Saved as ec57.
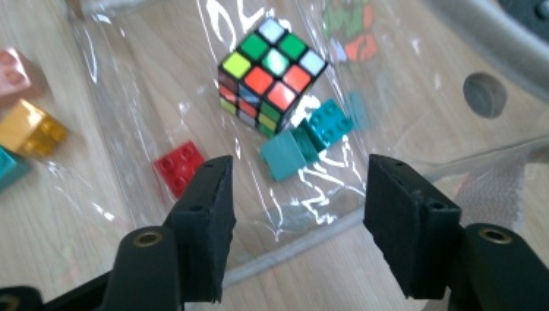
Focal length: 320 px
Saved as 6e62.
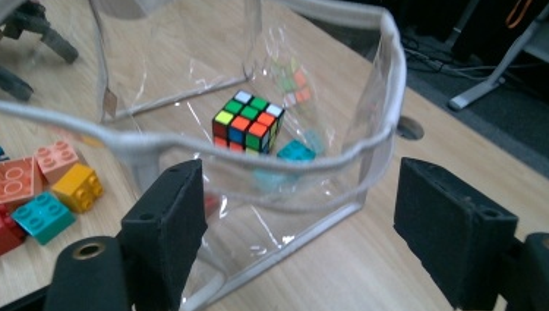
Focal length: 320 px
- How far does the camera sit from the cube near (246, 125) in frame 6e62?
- 0.315 m.
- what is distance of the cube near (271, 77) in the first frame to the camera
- 0.215 m.
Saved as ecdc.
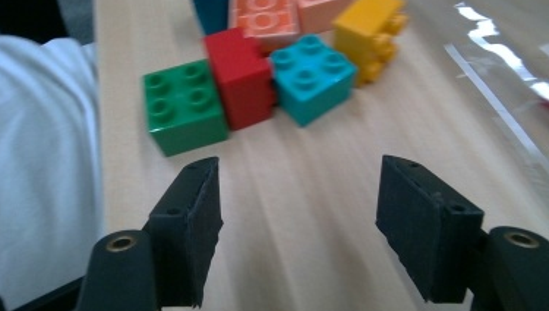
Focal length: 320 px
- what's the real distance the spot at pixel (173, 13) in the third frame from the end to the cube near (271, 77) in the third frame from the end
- 0.126 m.
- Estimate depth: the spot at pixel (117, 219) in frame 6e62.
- 0.294 m.
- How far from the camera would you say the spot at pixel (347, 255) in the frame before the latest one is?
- 0.303 m.
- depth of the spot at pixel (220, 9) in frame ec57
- 0.286 m.
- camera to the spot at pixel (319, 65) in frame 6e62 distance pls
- 0.514 m.
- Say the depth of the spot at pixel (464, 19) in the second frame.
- 2.011 m.
